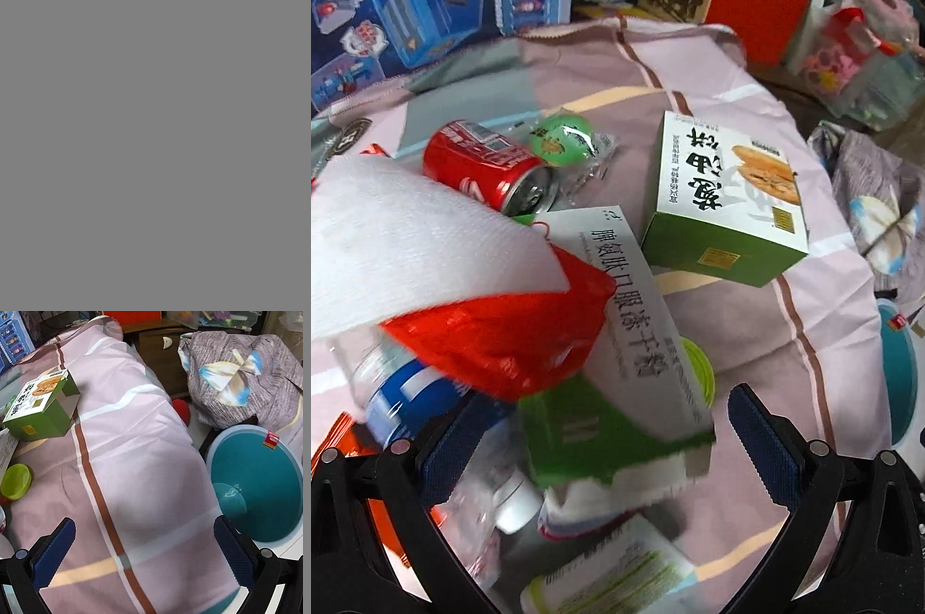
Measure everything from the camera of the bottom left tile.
<question>Give the depth of the green lid at (16, 481) relative to the camera. Use centimeters.</question>
<answer>About 18.6 centimeters.</answer>
<question>Is the teal trash bin at (259, 483) or the spot at pixel (147, 507) the nearer one?</question>
<answer>The spot at pixel (147, 507).</answer>
<question>What is the depth value of the spot at pixel (108, 519) in centimeters?</question>
<answer>About 16.6 centimeters.</answer>
<question>I'm trying to figure out if the spot at pixel (218, 556) or the spot at pixel (38, 506) is closer to the camera. Which?</question>
<answer>The spot at pixel (218, 556).</answer>
<question>Checking: how far is the spot at pixel (144, 376) from my camera right now in centimeters?</question>
<answer>About 24.8 centimeters.</answer>
<question>How far off is the spot at pixel (56, 338) from whoever took this picture in centimeters?</question>
<answer>About 34.2 centimeters.</answer>
<question>The spot at pixel (224, 414) — depth in centimeters?</question>
<answer>About 31.0 centimeters.</answer>
<question>I'd like to know the distance between the green lid at (16, 481) and the teal trash bin at (259, 483). Use centimeters.</question>
<answer>About 51.9 centimeters.</answer>
